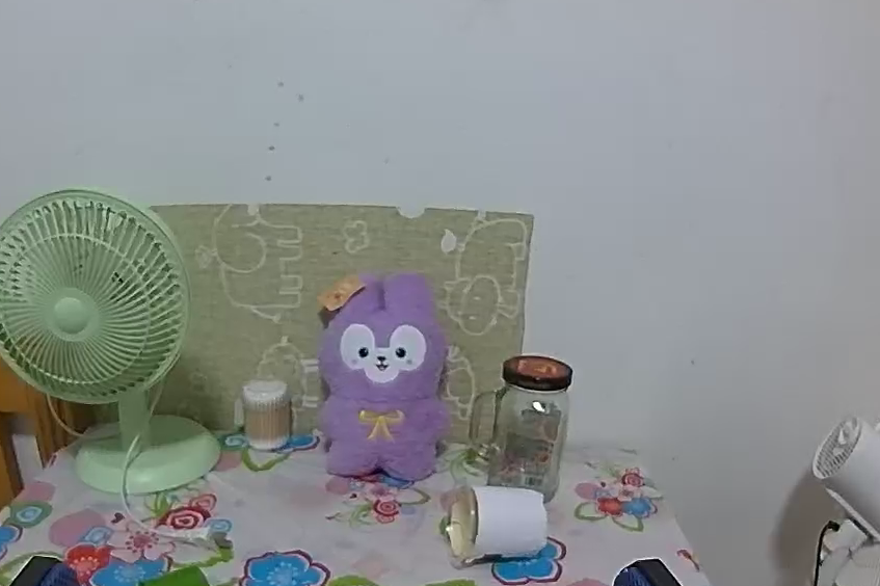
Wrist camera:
### If the arm picks up objects in order from the right of the image to the left, which does it grab first, the green desk fan @ (102,347) or the small cotton-swab jar @ (267,413)?
A) the green desk fan
B) the small cotton-swab jar
B)

### If this image were a map with north pointing down, which of the white paper cup @ (495,523) or the purple plush rabbit @ (380,378) would lie further north?
A) the white paper cup
B) the purple plush rabbit
A)

### If this photo were flipped upside down, would the purple plush rabbit @ (380,378) appear below the white paper cup @ (495,523)?
A) yes
B) no
A)

### Which direction, right or left, would the green desk fan @ (102,347) need to go to end up on the other side of the white paper cup @ (495,523) as seen by the camera?
A) right
B) left
A)

### Which direction word would guide someone correctly about where the white paper cup @ (495,523) is relative to the small cotton-swab jar @ (267,413), right or left?
A) right
B) left
A)

